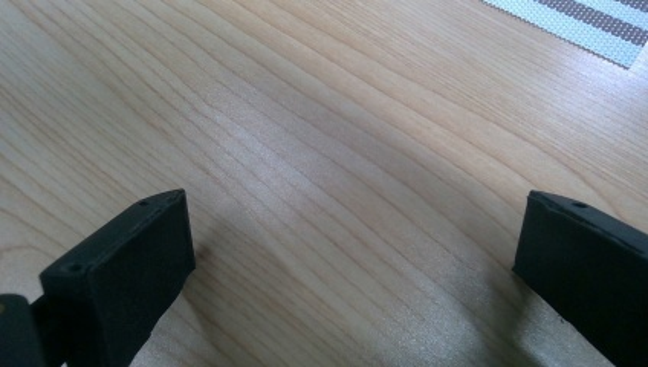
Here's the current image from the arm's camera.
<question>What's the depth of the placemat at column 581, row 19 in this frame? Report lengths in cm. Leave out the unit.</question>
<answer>14.2</answer>
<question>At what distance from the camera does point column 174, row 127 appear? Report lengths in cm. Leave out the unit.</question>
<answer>11.8</answer>
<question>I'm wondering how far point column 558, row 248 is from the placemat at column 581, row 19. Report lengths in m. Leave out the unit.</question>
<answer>0.125</answer>
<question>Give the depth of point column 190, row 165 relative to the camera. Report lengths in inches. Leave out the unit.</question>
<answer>4.4</answer>
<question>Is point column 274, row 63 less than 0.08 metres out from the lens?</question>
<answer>no</answer>
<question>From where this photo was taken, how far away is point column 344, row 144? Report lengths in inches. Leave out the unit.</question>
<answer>4.5</answer>
